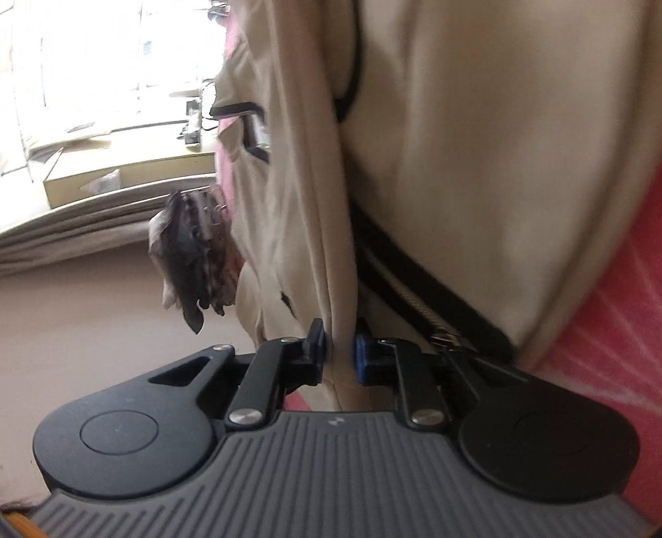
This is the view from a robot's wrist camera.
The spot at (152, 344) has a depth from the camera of 54.1 inches.
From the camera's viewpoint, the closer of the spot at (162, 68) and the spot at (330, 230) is the spot at (330, 230).
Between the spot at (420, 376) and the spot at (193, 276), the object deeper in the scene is the spot at (193, 276).
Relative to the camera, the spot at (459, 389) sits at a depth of 2.9 inches.
